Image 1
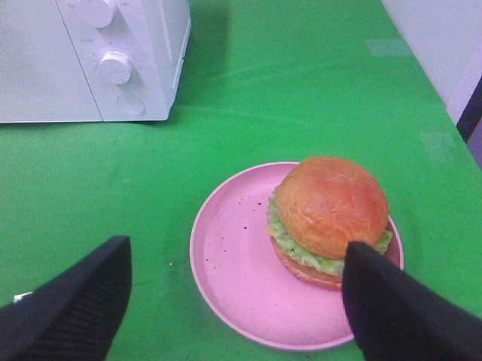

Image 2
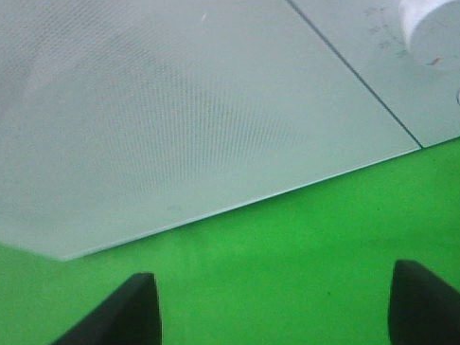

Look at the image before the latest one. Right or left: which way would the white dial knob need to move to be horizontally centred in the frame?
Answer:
right
